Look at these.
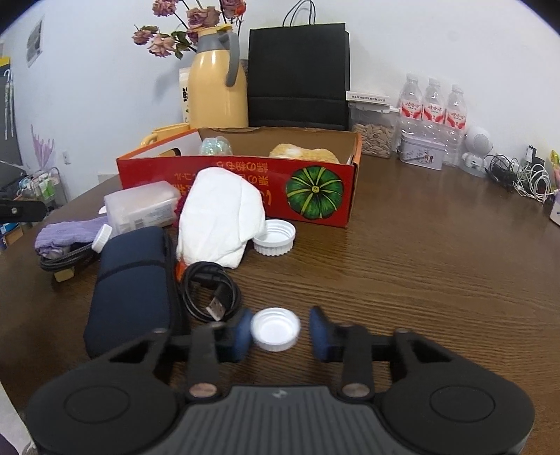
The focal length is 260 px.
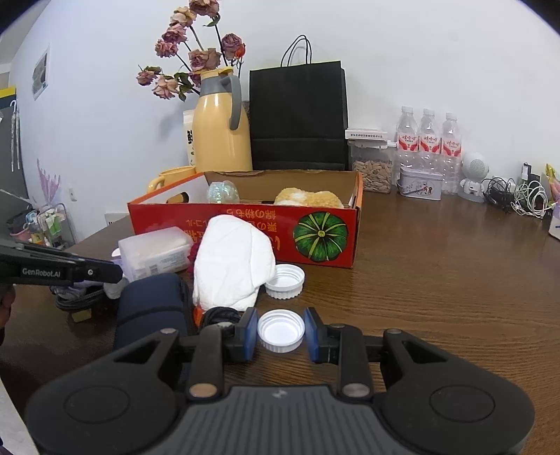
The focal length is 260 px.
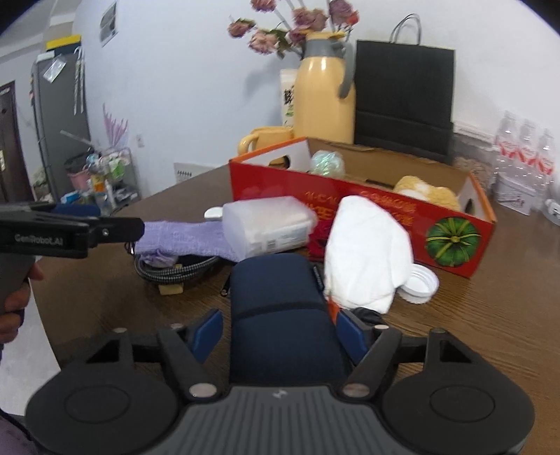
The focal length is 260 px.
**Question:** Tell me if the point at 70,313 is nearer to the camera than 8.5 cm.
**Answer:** no

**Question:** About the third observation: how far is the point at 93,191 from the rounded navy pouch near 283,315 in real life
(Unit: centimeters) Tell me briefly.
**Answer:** Somewhere around 204.6 cm.

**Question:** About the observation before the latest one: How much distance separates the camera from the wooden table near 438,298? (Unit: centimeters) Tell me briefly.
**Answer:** Roughly 22.9 cm.

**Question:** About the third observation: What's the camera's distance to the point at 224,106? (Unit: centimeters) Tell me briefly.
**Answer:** Looks like 91.6 cm.

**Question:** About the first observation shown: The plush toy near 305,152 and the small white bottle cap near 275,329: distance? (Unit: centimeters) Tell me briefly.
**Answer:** Straight line: 26.9 cm.

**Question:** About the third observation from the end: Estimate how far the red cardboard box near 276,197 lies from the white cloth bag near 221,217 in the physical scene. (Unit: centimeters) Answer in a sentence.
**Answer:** The distance is about 7.1 cm.

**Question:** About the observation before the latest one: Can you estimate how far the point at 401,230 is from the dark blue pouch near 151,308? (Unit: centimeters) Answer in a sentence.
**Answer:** They're about 36.4 cm apart.

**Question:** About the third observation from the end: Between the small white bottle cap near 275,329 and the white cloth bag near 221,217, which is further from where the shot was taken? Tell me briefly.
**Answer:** The white cloth bag, I'd say.

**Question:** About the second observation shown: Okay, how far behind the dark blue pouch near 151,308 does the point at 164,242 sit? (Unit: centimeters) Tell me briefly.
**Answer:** Just about 8.9 cm.

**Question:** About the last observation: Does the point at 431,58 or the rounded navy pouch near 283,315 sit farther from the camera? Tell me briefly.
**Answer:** Probably the point at 431,58.

